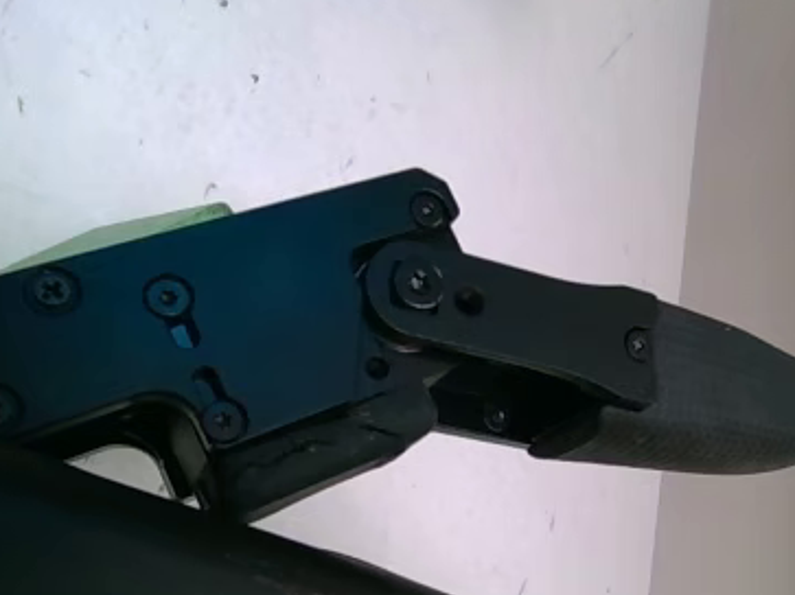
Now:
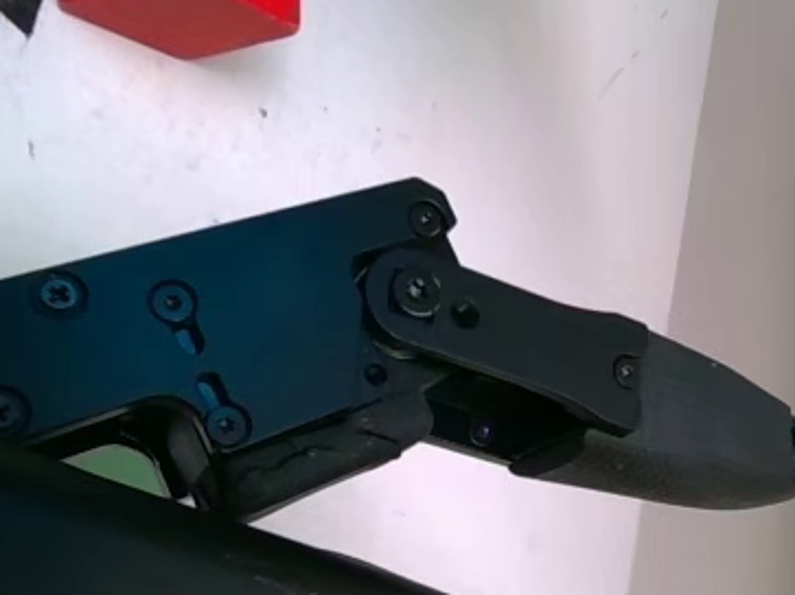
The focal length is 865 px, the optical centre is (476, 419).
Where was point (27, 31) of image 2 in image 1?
out of view
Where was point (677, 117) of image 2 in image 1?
[678, 96]
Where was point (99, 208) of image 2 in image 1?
[92, 167]
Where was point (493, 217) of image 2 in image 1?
[496, 192]
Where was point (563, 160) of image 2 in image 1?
[564, 136]
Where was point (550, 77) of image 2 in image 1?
[546, 52]
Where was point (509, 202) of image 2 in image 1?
[510, 176]
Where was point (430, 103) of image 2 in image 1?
[425, 74]
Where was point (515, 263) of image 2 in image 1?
[519, 238]
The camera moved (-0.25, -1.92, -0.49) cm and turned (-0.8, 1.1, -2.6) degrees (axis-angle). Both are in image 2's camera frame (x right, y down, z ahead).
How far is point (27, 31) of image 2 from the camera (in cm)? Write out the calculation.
Same point in image 1: out of view, so can't triangulate
Depth by eye ≈ 21.9 cm
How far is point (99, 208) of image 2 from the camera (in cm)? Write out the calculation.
Same point in image 1: (92, 167)
Lens distortion: small
Corrected for the turn = (92, 167) rotated by (0.8, -1.1, 2.6) degrees = (83, 134)
Parallax in y = 134 - 208 = -74 px
Pixels from centre = 134 - 419 = -285 px
Depth = (focal length · move down - pixels from centre · move ahead) / parallax = (865 · (-1.92) - (-285) · (-0.49)) / (-74) = (-1660.8 - 139.65) / (-74) = -1800.45 / (-74) = 24.3 cm
